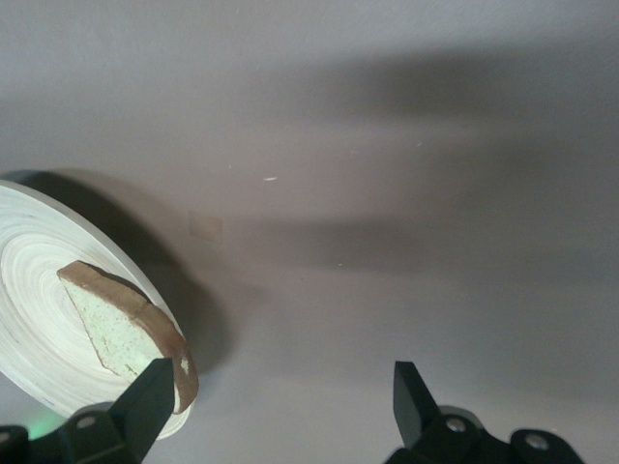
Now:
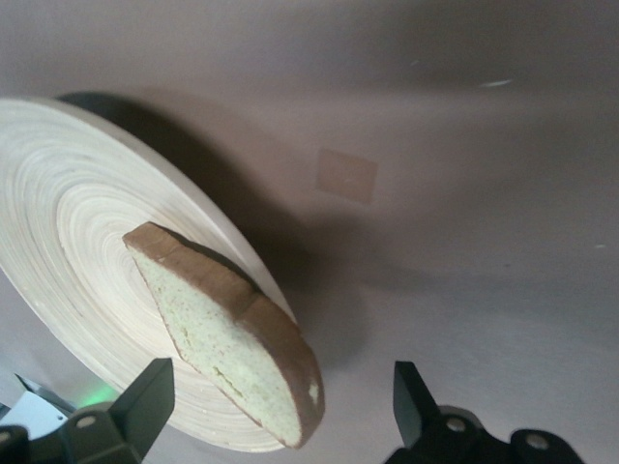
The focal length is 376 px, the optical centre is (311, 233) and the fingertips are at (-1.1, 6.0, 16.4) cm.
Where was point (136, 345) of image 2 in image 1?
[66, 364]
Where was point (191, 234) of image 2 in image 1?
[108, 267]
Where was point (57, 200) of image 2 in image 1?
[3, 246]
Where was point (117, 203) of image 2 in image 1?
[53, 247]
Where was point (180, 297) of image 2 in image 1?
[98, 311]
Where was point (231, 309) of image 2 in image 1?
[129, 313]
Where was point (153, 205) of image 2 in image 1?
[80, 248]
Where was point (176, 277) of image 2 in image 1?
[95, 297]
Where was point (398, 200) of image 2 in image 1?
[237, 242]
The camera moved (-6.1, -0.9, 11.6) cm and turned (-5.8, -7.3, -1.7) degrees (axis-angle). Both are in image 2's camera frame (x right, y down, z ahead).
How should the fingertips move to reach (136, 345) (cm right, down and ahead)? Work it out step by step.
Same point in image 1: (66, 364)
Lens distortion: small
With the camera's turn undone = (66, 364) rotated by (5.8, 7.3, 1.7) degrees = (132, 309)
Parallax in y = 309 - 345 = -36 px
Pixels from centre = 309 - 233 = 76 px
Depth = (focal length * move down - pixels from centre * move ahead) / parallax = (376 * (-0.9) - 76 * 11.6) / (-36) = (-338.4 - 881.6) / (-36) = -1220 / (-36) = 33.9 cm
Right of the camera: about -16.0 cm
Down from the camera: about 10.2 cm
Offset = (right, down, depth) - fingertips = (-16.0, 10.2, 33.9) - (-1.1, 6.0, 16.4) = (-14.9, 4.2, 17.5) cm
Would closing now pinch that exact spot? no
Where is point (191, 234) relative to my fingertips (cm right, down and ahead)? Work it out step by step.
Same point in image 1: (108, 267)
Lens distortion: small, but the shift is too small to rely on once the turn is undone
Depth by eye: about 20.8 cm
Right of the camera = (x - centre x) * depth / focal length = (191 - 311) * 20.8 / 376 = -6.6 cm
Down from the camera = (y - centre y) * depth / focal length = (234 - 233) * 20.8 / 376 = 0.1 cm
Offset = (right, down, depth) - fingertips = (-6.6, 0.1, 20.8) - (-1.1, 6.0, 16.4) = (-5.5, -5.9, 4.4) cm
Would closing now pinch that exact spot? no
